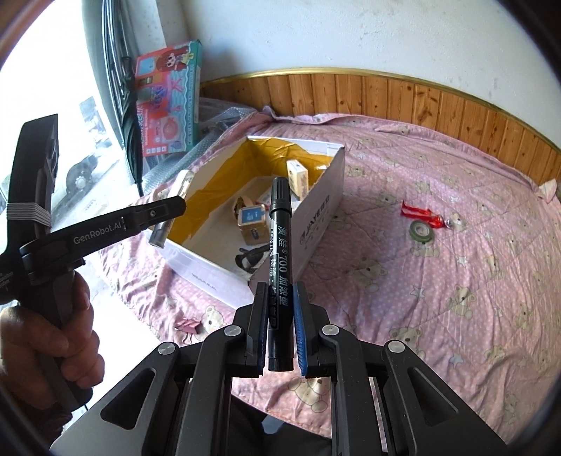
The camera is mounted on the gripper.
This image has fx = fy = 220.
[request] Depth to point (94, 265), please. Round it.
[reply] 41 cm
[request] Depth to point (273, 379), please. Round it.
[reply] 22 cm
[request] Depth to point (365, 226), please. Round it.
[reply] 38 cm
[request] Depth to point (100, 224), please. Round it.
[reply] 9 cm
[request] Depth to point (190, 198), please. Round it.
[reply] 37 cm
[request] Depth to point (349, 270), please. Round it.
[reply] 32 cm
